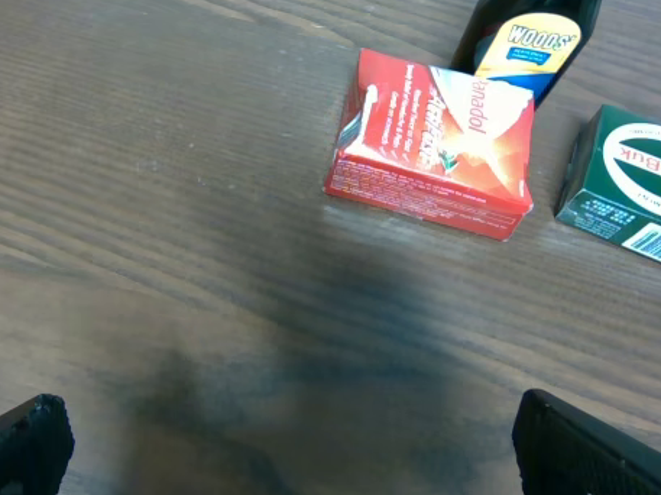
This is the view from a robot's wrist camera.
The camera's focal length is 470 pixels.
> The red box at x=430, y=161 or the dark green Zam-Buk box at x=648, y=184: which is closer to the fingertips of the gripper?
The red box.
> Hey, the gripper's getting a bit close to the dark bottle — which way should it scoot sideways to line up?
Right.
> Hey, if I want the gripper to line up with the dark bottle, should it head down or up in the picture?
Up.
